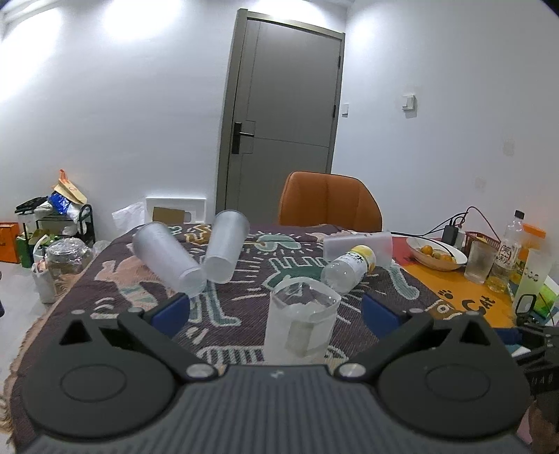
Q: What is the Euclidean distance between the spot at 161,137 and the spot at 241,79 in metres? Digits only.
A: 0.72
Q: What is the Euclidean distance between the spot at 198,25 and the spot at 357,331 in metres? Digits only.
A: 2.13
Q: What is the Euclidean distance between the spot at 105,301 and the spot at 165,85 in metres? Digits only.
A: 1.76
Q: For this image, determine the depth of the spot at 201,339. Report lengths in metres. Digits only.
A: 0.30
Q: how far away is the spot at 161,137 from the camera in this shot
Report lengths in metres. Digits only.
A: 1.66
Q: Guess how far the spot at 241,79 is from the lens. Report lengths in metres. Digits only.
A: 1.67
